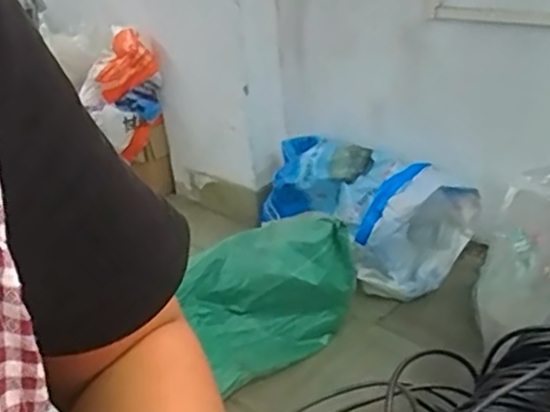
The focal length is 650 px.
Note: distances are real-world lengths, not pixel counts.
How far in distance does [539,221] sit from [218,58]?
1.061m

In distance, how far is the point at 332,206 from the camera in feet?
5.718

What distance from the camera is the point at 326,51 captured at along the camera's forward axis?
5.958 feet

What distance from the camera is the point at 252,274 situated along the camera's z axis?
144.4 centimetres

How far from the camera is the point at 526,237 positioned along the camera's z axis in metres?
1.316

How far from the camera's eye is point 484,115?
5.013 feet

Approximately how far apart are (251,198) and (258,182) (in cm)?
5.9

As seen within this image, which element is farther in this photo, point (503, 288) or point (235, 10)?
point (235, 10)

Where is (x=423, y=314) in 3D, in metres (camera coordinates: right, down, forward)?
(0.359, 0.262, 1.570)

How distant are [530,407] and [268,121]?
1.588 metres

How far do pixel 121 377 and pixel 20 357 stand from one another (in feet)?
0.329

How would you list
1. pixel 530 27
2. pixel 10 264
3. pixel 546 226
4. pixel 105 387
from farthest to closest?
pixel 530 27, pixel 546 226, pixel 105 387, pixel 10 264

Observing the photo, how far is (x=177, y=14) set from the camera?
6.336ft

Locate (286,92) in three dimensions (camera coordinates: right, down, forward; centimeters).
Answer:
(3.6, -34.5, 197.5)

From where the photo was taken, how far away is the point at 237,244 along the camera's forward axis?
4.945 ft

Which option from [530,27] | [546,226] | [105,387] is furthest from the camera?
[530,27]

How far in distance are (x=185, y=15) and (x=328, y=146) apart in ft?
1.958

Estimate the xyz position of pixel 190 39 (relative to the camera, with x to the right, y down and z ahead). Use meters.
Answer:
(-0.254, -0.500, 1.944)

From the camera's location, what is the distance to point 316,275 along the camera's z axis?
1420mm

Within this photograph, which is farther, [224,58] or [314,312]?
[224,58]

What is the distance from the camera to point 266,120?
1.901m

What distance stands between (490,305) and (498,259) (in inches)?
3.85

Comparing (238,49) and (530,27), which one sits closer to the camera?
(530,27)
